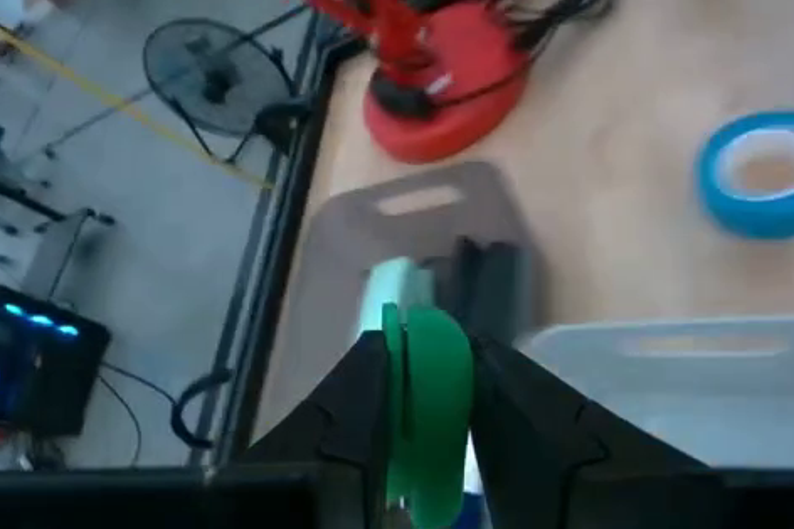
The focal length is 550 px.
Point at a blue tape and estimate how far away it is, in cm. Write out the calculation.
Pixel: (776, 216)
Edge pixels: (775, 112), (775, 238)
Size in the image = 238 - 112 = 126 px
True size ≈ 6.2 cm
Depth = focal length · true size / size in the image = 550 · 6.2 / 126 = 27.1 cm
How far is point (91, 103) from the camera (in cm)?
398.7
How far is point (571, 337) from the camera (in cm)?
22.5
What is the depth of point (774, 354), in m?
0.21
